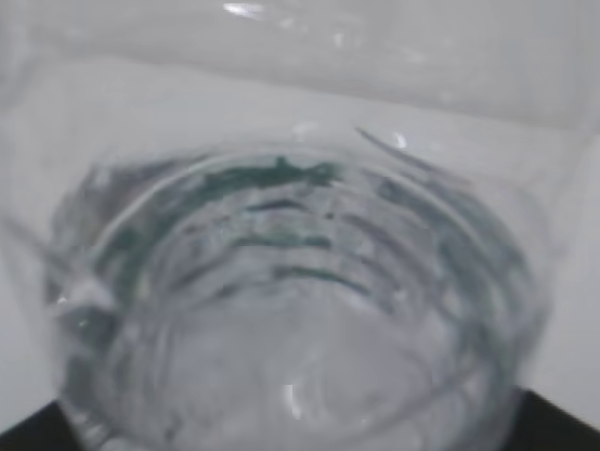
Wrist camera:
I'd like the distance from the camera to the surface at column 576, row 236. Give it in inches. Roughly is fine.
12in.
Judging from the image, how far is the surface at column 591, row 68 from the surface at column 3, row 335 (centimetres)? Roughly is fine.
40cm.
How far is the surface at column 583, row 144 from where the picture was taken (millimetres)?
380mm.
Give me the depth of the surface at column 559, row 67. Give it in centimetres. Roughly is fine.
39cm.
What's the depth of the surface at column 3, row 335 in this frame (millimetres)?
219mm.
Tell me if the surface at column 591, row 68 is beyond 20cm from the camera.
Yep.
